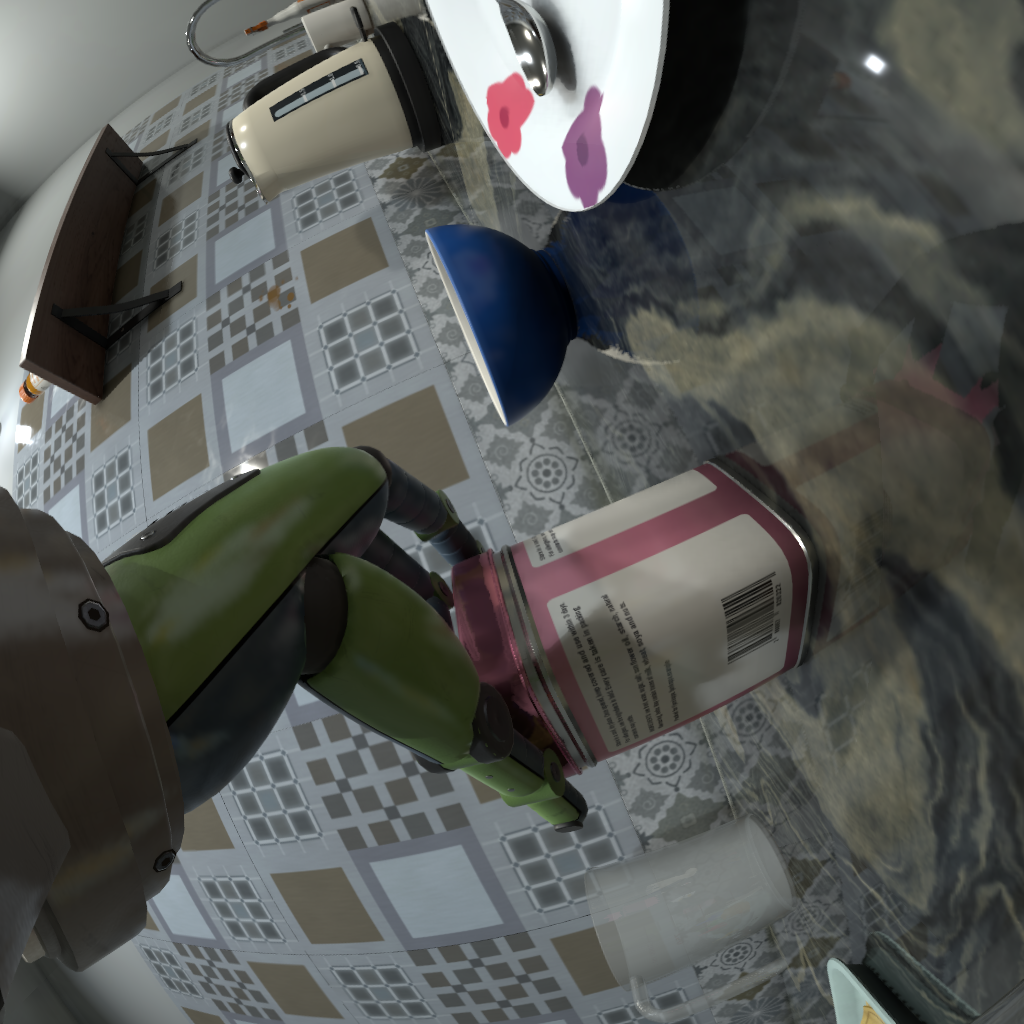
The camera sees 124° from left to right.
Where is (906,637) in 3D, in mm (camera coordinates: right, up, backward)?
(104, -33, -91)

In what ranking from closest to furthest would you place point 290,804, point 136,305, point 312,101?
point 312,101
point 290,804
point 136,305

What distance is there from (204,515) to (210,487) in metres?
0.522

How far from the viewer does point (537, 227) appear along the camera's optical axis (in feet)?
0.887

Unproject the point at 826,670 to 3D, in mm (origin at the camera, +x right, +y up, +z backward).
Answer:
(116, -58, -140)

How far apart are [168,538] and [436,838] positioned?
0.462 m

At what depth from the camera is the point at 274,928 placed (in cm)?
37.4

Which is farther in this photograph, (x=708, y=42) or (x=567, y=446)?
(x=567, y=446)

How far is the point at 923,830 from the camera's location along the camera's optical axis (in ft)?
0.280

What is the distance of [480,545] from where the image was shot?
0.682ft

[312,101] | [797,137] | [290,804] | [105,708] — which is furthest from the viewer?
[290,804]

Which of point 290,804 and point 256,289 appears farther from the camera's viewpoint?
point 256,289

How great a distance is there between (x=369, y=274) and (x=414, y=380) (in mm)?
176

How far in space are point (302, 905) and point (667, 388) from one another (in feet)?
2.080

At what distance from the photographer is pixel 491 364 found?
0.252m

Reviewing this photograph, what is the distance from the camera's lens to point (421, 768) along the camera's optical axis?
40.5cm

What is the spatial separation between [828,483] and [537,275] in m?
0.210

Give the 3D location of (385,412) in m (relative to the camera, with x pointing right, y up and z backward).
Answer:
(-0.133, 0.105, -0.477)

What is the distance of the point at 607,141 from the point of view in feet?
0.352

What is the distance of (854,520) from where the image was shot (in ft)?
0.339

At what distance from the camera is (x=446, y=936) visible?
36.3 cm

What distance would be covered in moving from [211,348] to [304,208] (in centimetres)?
25.7

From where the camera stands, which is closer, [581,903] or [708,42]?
[708,42]
